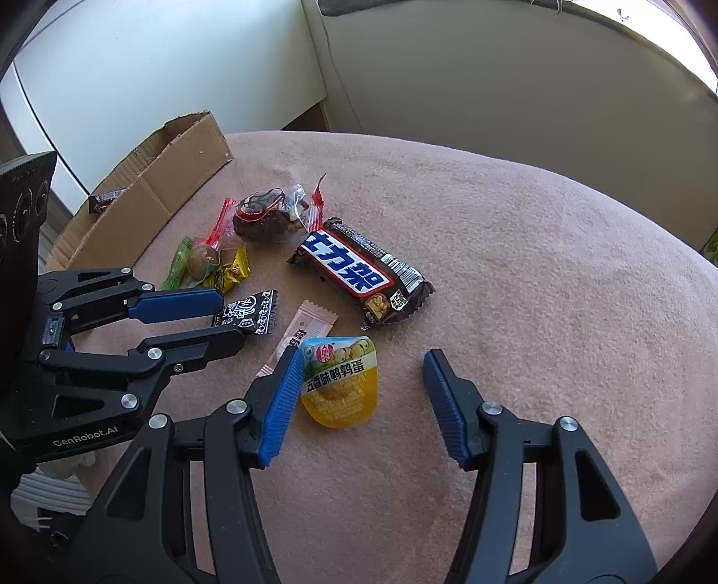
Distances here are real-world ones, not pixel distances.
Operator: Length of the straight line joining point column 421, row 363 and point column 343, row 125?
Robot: It comes to 74.9 cm.
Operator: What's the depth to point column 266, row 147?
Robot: Roughly 25.4 cm.
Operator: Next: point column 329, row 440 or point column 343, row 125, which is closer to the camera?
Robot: point column 329, row 440
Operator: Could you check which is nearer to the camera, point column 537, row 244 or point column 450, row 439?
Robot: Should be point column 450, row 439.
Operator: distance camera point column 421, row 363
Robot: 12.1 cm, roughly.
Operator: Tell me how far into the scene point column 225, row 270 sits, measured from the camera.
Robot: Maybe 15.7 cm.
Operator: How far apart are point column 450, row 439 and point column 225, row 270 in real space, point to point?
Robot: Best guess: 15.1 cm.
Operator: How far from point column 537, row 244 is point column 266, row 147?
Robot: My estimate is 26.3 cm.
